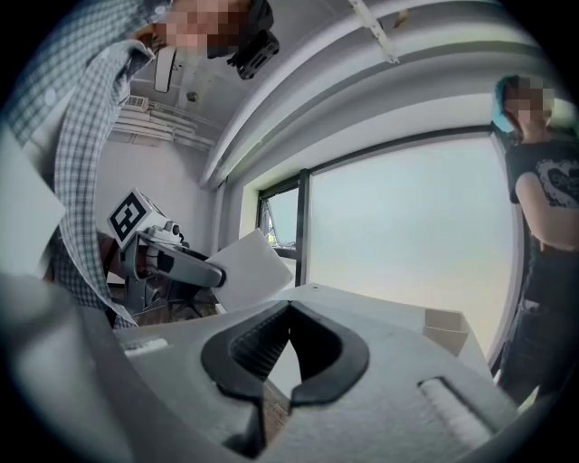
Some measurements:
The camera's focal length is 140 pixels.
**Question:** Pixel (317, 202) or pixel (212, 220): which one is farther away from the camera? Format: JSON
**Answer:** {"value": "pixel (212, 220)"}

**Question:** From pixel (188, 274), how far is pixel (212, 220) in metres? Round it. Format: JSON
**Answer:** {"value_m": 2.7}

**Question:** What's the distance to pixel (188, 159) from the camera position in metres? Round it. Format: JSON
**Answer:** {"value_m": 2.1}

